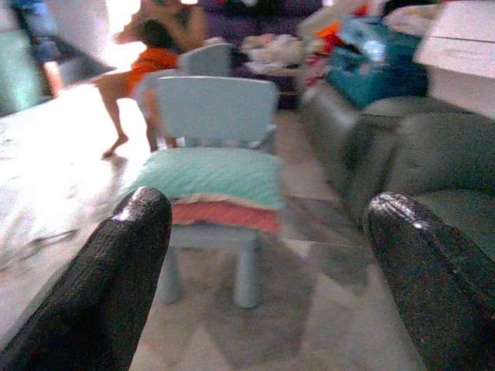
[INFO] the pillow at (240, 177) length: 15.1 inches
